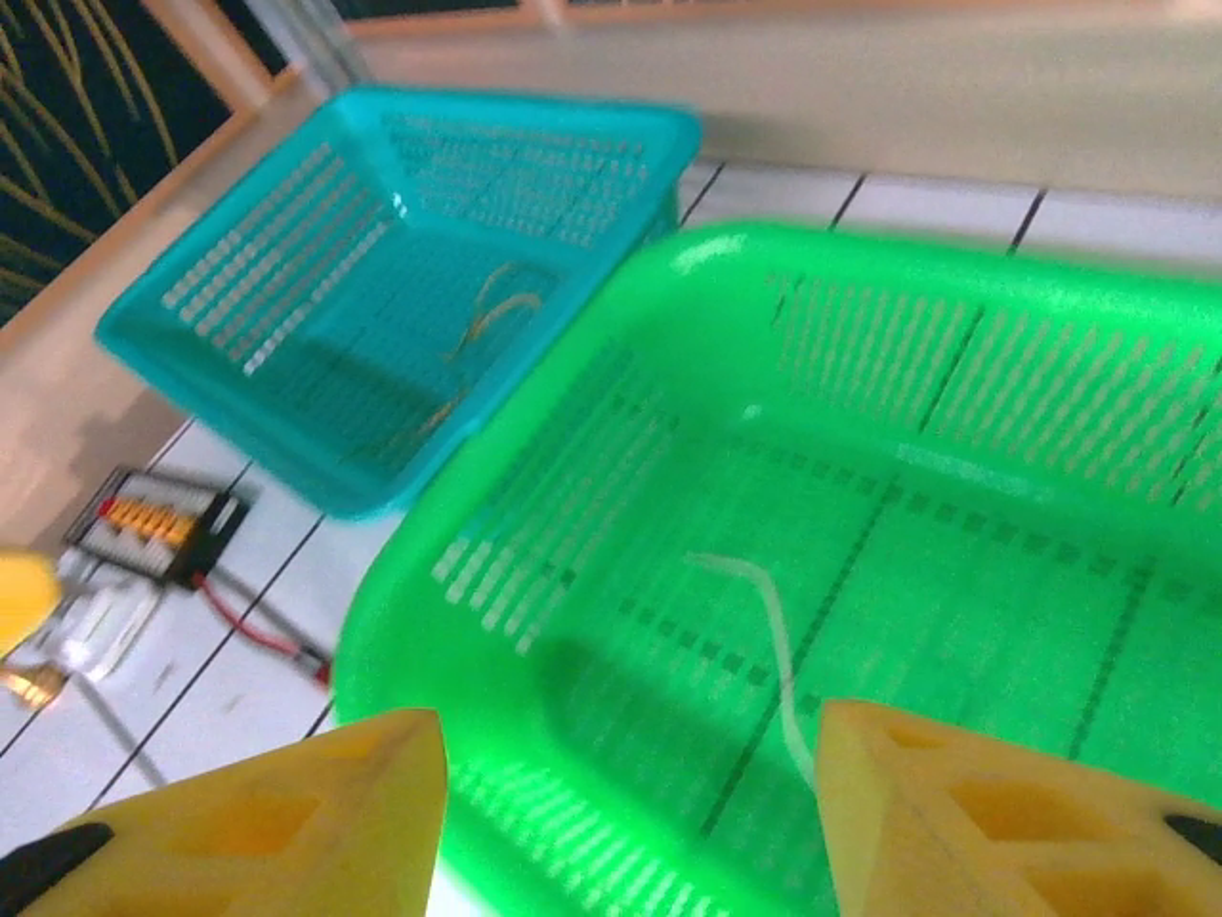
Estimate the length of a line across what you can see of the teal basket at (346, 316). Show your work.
Actual size ~ 25.6 cm
Edges: (227, 438), (554, 100)
Size in the image = sqrt((554 - 227)**2 + (438 - 100)**2) = 470 px
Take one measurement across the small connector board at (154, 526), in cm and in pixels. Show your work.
Actual size ~ 7.0 cm
Edges: (137, 572), (174, 478)
Size in the image = sqrt((174 - 137)**2 + (572 - 478)**2) = 101 px
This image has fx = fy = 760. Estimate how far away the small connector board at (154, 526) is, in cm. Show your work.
Distance = focal length * actual size / size in the image = 760 * 7.0 / 101 = 52.7 cm
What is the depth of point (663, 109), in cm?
37.8
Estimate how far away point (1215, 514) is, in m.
0.269
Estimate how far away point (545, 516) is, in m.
0.331
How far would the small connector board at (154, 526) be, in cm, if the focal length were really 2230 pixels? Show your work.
Distance = focal length * actual size / size in the image = 2230 * 7.0 / 101 = 154.6 cm
